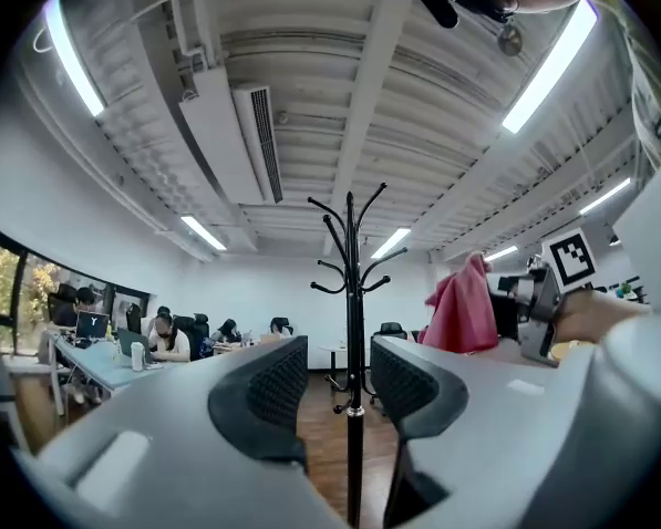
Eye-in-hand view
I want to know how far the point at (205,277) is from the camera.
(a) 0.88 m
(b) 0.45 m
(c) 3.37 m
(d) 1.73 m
c
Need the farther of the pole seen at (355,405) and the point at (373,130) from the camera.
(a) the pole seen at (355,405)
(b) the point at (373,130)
b
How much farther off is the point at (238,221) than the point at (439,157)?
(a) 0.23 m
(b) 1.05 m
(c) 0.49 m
b
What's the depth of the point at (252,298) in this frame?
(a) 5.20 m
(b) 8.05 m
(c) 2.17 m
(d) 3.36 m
d
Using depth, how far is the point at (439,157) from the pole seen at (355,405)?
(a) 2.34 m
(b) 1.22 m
a
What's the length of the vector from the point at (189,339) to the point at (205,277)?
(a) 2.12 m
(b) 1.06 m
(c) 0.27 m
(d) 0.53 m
a
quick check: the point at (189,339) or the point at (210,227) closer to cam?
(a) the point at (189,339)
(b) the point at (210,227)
a
